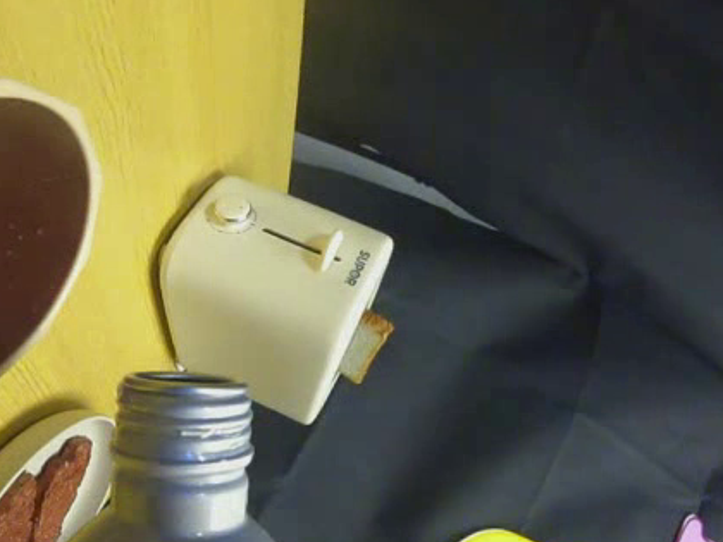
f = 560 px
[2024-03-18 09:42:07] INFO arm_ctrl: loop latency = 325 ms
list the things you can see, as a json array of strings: ["cream toaster", "slice of bread", "silver threaded bottle neck", "plate with reddish-brown meat-like strips", "white-rimmed round thing with dark brown inside", "yellow wood-grain surface", "black cloth", "bright yellow object at the bottom edge", "pinkish-purple object at the edge"]
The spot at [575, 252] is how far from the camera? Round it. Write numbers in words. Ninety-nine centimetres.
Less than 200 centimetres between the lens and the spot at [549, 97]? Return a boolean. True
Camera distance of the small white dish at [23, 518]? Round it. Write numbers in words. Twenty-nine centimetres.
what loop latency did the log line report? the loop latency was 325 ms.
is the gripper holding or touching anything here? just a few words can't see a gripper holding anything
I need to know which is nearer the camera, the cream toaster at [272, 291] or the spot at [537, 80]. The cream toaster at [272, 291].
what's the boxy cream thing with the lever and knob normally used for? toasting bread
